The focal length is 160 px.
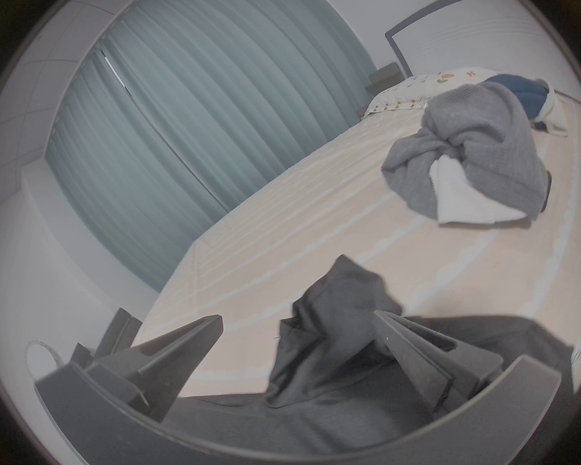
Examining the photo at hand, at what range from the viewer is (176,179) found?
117.4cm

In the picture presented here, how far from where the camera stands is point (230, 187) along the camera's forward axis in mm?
1258

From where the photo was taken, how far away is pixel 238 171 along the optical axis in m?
1.202

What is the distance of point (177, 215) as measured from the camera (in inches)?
52.61

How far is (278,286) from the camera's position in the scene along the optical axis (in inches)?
9.46

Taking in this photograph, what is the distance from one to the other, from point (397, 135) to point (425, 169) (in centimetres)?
32.2

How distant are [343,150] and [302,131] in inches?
28.66

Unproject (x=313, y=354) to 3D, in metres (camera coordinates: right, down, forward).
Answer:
(0.019, 0.106, 0.120)

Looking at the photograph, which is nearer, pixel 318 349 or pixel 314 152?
pixel 318 349

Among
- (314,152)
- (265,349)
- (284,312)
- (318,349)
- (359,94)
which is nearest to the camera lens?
(318,349)

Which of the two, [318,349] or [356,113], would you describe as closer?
[318,349]

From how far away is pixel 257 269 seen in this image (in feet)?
1.027

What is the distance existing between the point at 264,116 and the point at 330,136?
525 mm

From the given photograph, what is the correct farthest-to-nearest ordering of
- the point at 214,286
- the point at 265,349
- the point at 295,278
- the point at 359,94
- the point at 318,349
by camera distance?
the point at 359,94 > the point at 214,286 > the point at 295,278 > the point at 265,349 > the point at 318,349

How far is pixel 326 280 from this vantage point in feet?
0.581

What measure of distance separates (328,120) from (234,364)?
1.429 metres

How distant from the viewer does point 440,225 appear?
5.74 inches

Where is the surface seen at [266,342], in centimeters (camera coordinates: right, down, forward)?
(-3.0, 13.4, 17.5)

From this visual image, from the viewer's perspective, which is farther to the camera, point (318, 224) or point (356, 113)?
point (356, 113)

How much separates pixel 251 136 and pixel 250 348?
4.166 ft

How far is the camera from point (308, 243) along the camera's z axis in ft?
0.902

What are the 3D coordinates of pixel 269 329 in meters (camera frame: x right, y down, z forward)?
(-0.027, 0.123, 0.187)

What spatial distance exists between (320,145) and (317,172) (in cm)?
80.1
